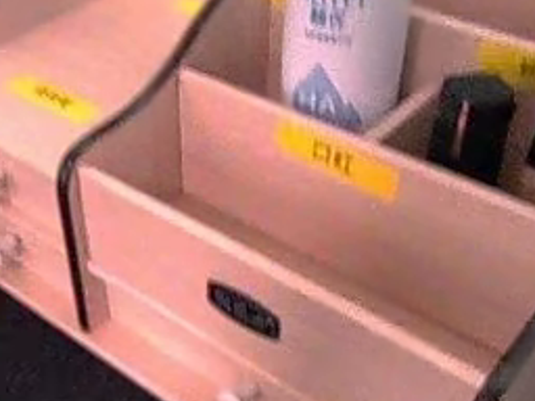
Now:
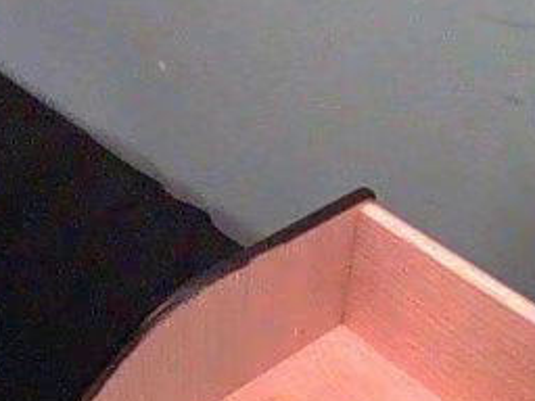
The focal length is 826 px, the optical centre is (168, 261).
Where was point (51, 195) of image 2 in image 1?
out of view
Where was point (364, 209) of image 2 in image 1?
out of view
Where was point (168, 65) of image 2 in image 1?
out of view
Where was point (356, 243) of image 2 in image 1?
out of view
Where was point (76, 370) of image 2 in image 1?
out of view
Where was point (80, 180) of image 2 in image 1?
out of view
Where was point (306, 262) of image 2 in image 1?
out of view
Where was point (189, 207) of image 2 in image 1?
out of view
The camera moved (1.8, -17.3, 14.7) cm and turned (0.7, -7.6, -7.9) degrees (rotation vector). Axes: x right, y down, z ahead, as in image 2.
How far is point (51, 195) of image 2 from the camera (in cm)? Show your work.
Same point in image 1: out of view, so can't triangulate
Depth by eye: about 50.3 cm
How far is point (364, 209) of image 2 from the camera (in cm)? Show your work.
Same point in image 1: out of view, so can't triangulate
Depth by eye: about 26.3 cm
